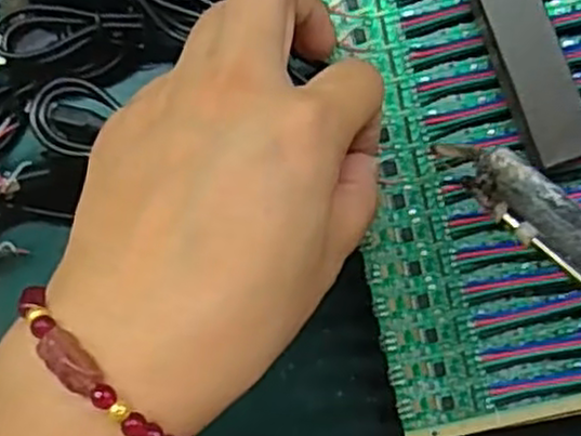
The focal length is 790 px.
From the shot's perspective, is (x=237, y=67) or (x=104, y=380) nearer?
(x=104, y=380)

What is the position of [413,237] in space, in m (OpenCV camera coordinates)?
(0.043, 0.007, 0.277)

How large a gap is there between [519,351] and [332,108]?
11.8cm

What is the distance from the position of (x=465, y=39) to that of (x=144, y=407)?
17.1 cm

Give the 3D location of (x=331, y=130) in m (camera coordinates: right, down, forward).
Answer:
(0.011, -0.023, 0.210)

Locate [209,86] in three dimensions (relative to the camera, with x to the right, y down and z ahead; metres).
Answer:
(-0.022, -0.035, 0.212)

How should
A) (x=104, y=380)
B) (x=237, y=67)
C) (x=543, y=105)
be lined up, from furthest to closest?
(x=543, y=105)
(x=237, y=67)
(x=104, y=380)

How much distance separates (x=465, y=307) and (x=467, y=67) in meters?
0.08

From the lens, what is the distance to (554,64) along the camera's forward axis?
25.8cm

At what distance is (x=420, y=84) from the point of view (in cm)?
28.0

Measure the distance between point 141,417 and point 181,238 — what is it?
0.145 ft

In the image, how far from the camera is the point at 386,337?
10.85 inches

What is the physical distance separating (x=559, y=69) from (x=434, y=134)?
4.7cm

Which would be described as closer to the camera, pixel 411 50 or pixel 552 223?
pixel 552 223

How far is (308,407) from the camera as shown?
0.30 m

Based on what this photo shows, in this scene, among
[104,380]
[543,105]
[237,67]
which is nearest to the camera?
[104,380]

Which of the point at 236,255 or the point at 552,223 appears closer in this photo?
the point at 236,255

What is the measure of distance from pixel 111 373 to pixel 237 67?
8.7 cm

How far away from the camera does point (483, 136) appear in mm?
277

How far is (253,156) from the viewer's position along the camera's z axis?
0.20 m

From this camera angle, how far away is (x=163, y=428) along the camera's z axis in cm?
19.2

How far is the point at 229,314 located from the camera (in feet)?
0.63

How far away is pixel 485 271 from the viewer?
0.28m
